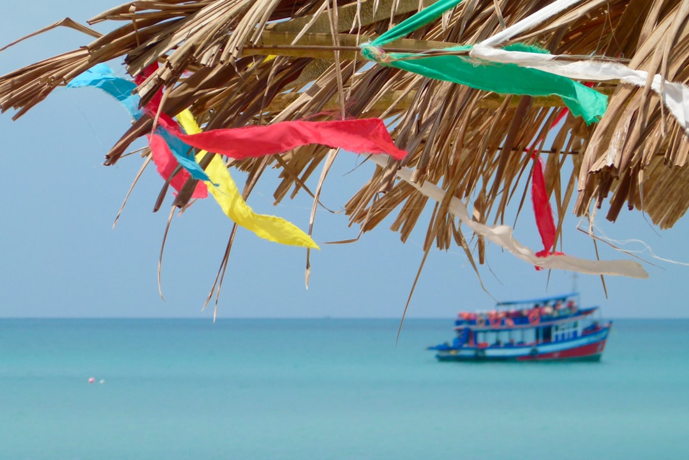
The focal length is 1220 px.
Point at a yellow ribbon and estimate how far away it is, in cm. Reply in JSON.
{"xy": [238, 202], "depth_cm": 193.5}
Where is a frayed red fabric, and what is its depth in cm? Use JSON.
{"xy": [291, 137], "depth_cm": 182.9}
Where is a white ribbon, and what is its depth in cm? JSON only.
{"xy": [511, 242], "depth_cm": 194.5}
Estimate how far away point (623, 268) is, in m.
1.940
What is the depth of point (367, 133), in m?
1.831
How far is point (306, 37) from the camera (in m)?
1.875
